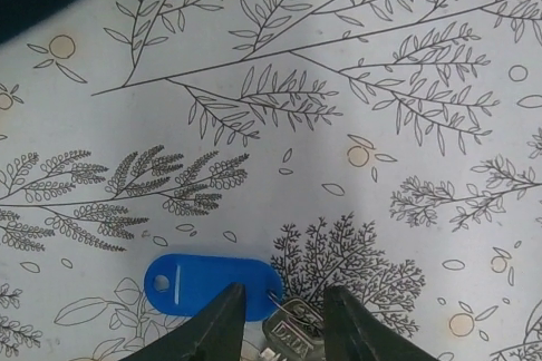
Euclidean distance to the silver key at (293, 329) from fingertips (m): 0.014
